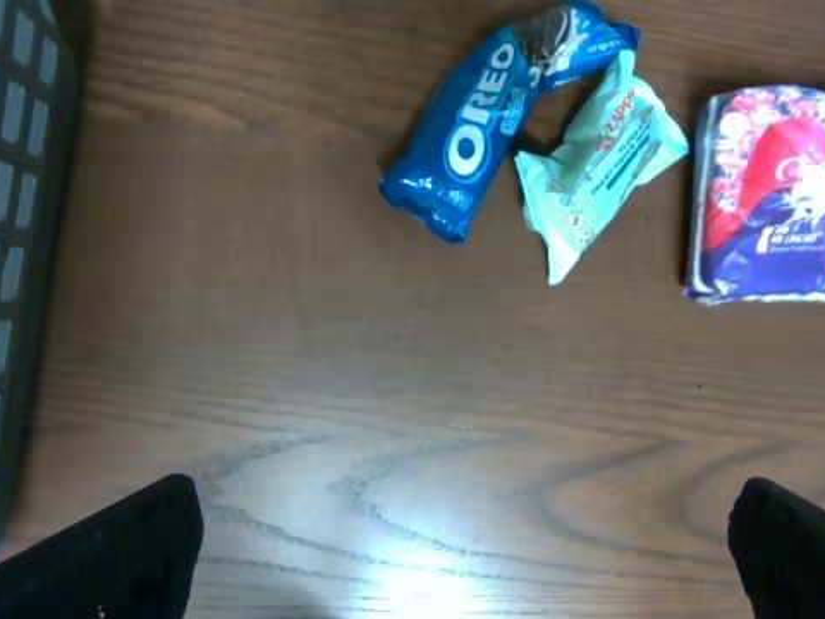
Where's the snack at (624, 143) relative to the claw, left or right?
right
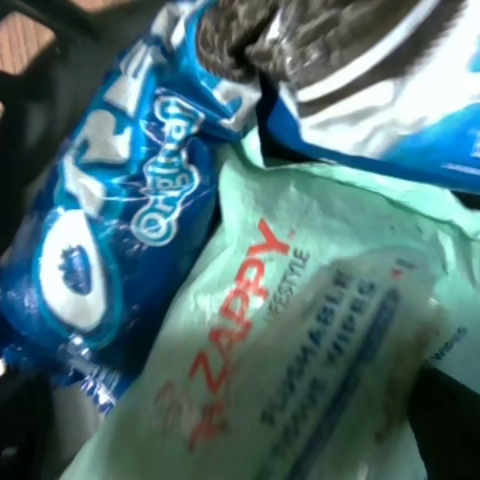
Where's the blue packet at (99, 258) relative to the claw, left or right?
left
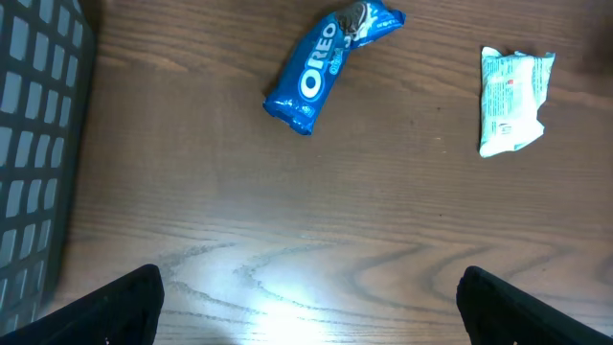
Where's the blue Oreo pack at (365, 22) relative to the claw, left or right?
right
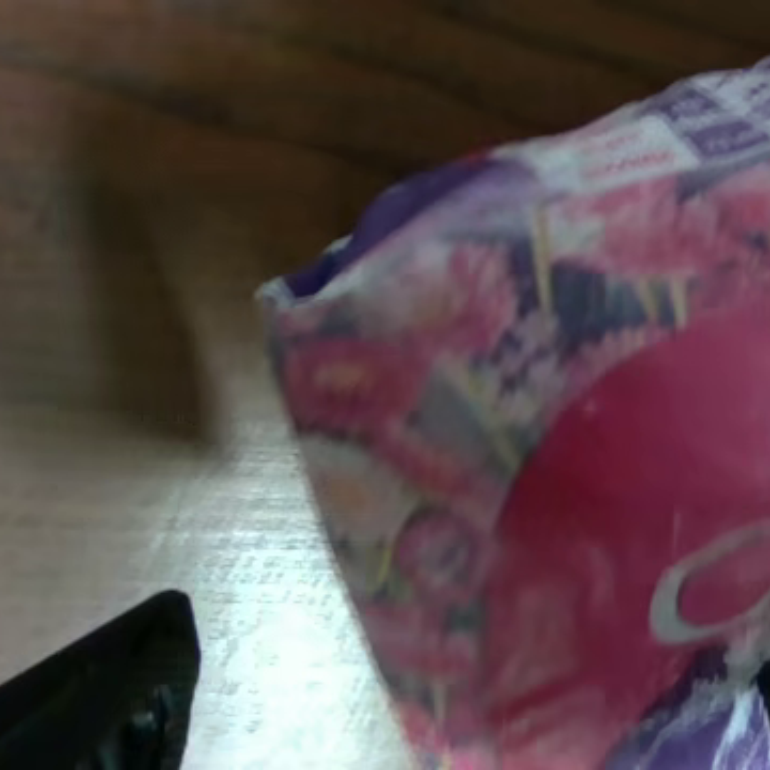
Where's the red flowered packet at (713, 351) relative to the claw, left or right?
right
